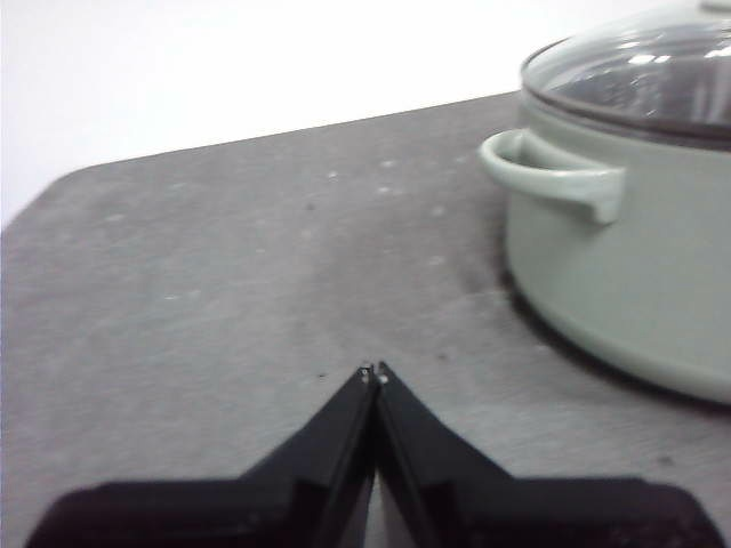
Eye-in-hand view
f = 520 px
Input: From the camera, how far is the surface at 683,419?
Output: around 25.3 cm
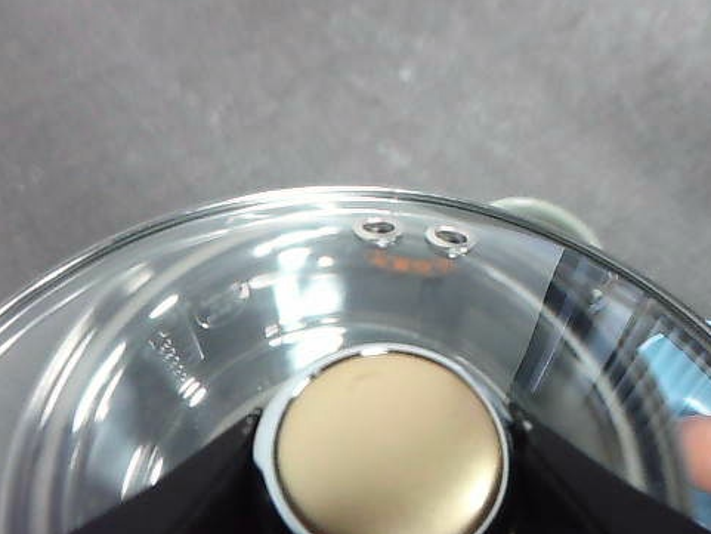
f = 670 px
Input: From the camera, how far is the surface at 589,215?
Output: around 46.6 cm
